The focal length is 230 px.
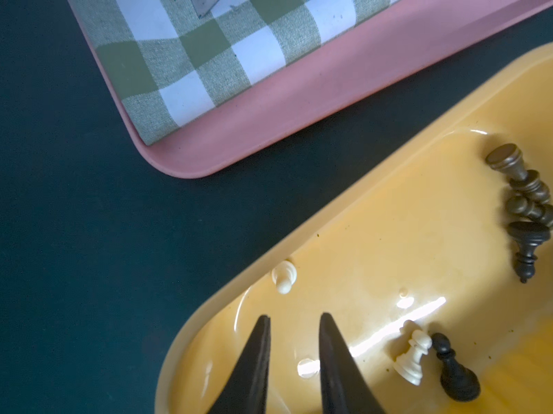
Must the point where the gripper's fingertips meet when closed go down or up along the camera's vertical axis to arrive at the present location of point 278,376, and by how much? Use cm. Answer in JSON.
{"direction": "down", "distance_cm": 5.4}

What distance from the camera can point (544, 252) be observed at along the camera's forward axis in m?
0.139

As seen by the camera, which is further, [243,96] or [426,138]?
[243,96]

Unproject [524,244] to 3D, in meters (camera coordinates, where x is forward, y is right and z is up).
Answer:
(0.134, 0.156, -0.022)

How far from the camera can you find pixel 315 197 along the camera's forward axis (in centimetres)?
14.9

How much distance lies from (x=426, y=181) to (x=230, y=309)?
0.147m

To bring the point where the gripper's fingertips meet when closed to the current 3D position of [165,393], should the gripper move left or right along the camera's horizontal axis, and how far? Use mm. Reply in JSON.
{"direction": "left", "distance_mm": 48}

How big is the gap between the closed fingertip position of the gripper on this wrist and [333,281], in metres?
0.060

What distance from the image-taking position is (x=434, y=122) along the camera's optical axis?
3.28 inches

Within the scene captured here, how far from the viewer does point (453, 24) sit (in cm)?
13.1

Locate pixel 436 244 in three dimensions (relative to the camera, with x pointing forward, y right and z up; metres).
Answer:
(0.144, 0.105, -0.023)

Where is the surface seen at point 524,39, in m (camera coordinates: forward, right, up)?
(0.137, 0.163, 0.103)

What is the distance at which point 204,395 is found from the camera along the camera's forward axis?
4.42 inches

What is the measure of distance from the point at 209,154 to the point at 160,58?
5.6cm

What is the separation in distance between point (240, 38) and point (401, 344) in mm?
203

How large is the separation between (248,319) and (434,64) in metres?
0.196

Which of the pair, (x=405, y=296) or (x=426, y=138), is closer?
(x=426, y=138)

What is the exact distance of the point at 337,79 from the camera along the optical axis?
0.138 meters

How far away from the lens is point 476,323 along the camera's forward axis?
0.474ft

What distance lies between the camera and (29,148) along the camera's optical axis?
15.8 cm

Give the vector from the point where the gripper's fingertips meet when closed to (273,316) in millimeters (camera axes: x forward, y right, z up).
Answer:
(55, -9, -18)

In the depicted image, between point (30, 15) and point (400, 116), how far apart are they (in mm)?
239

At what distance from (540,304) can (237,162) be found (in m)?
0.216

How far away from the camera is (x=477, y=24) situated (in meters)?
0.130

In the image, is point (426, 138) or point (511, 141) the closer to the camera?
point (426, 138)
